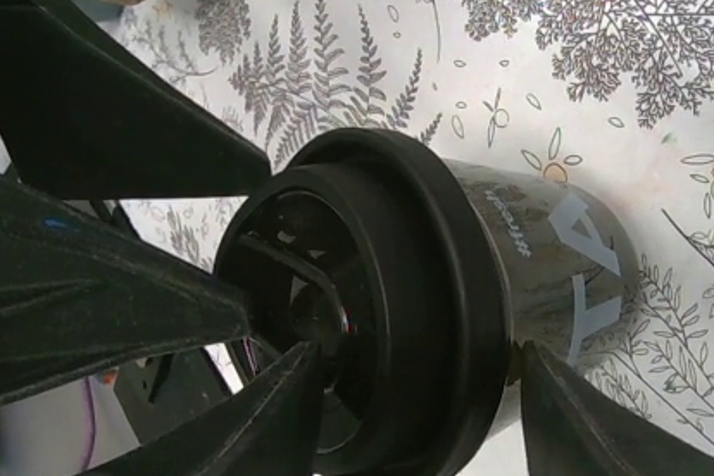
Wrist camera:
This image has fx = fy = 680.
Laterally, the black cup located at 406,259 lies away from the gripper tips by 3 millimeters to the left.
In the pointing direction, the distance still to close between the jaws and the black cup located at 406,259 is 6 millimeters.
